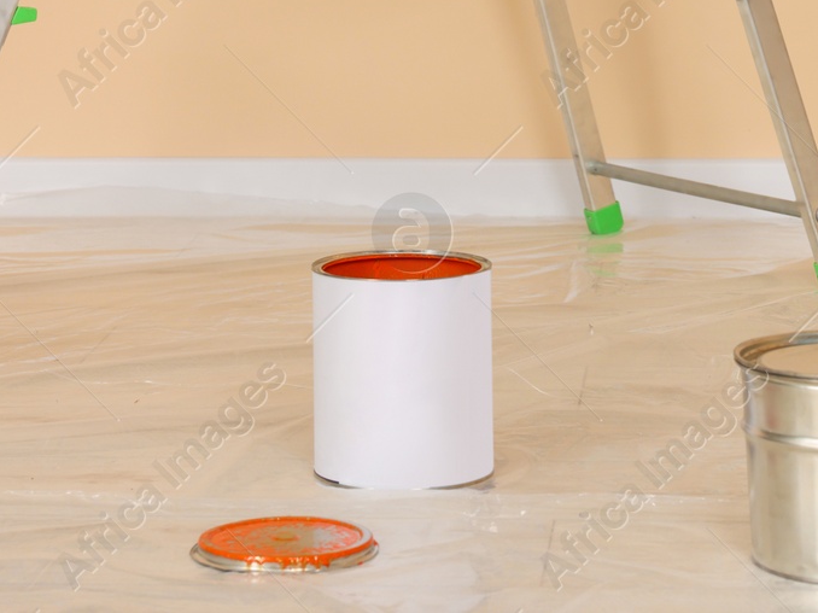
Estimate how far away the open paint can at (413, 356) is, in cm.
455.3
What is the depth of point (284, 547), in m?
4.401
